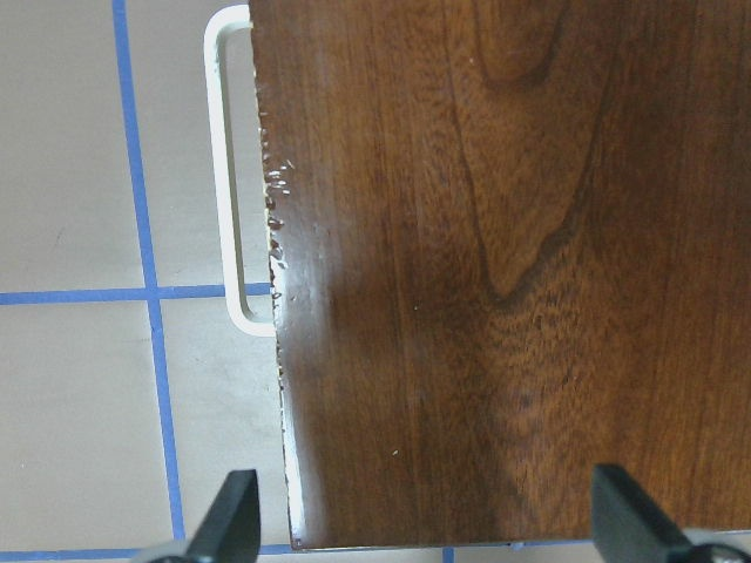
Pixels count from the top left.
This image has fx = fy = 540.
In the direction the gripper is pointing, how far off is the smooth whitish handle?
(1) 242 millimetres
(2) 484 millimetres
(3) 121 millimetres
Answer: 3
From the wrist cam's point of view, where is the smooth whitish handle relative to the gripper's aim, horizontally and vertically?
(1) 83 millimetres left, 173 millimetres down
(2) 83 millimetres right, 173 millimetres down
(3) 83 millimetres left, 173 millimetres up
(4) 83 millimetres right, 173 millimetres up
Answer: 3
